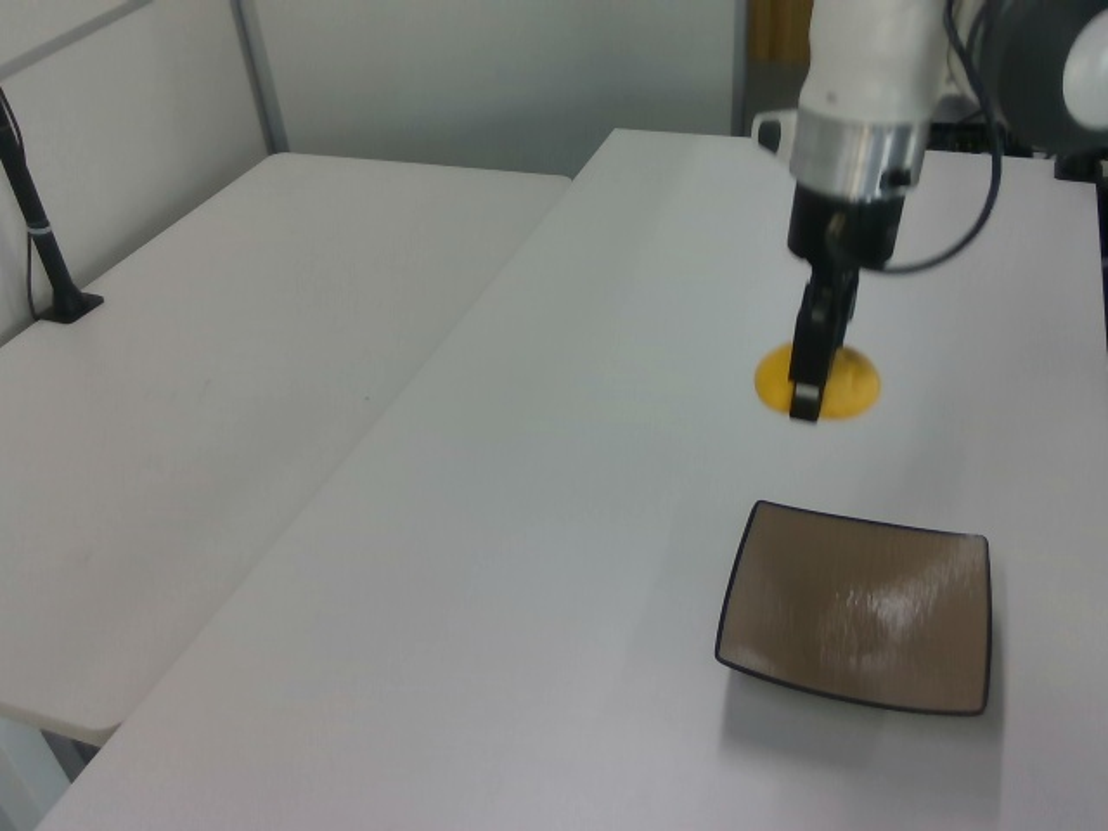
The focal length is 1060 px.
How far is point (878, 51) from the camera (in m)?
0.647
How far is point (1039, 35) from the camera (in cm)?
58.6
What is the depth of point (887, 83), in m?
0.660
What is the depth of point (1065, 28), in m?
0.579
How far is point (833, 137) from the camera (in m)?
0.684
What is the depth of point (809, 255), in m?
0.739
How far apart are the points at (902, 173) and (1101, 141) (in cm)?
12.0
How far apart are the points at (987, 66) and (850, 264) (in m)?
0.154
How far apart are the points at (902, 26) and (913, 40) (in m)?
0.011
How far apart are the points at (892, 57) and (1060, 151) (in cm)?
11.4
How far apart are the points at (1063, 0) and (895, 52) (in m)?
0.097
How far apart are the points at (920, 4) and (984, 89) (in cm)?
6.4
